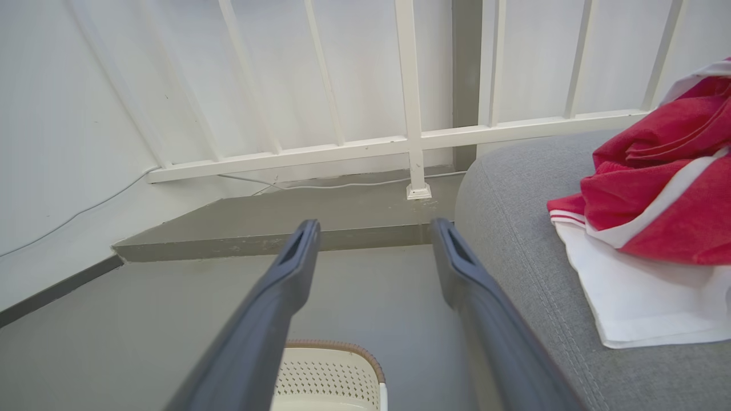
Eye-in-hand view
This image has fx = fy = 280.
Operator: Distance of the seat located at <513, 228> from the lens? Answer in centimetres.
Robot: 32
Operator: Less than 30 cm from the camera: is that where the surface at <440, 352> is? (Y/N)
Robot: N
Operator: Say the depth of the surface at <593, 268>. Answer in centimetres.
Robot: 23
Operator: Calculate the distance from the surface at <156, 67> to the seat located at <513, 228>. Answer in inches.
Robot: 41
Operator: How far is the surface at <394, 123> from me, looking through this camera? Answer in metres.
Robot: 0.98
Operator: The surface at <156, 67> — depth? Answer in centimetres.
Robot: 81
